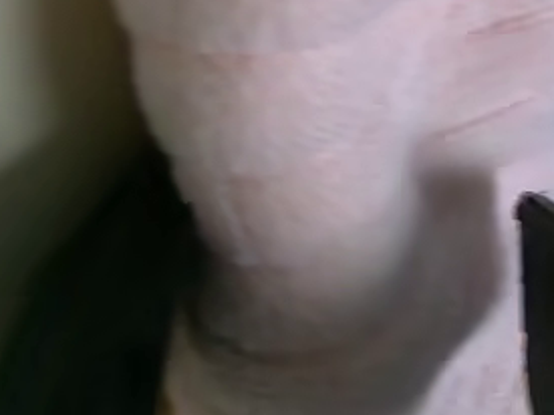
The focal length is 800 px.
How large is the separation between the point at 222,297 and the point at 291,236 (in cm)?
1.4

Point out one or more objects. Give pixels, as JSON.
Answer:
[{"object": "pink towel", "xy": [357, 156]}]

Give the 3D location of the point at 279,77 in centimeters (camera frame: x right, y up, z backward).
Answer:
(0.0, 1.6, -9.4)

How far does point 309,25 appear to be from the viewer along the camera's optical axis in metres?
0.094

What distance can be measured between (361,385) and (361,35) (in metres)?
0.049

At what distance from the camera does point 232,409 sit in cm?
11.3

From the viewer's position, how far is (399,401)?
11.6 centimetres

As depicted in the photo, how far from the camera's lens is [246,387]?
0.367ft

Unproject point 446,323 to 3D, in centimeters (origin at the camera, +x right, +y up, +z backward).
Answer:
(2.5, -1.7, -11.8)

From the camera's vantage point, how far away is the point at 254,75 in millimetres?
95

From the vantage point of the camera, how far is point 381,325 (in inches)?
4.39

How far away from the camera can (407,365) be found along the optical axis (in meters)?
0.115

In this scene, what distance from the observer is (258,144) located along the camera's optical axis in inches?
3.73
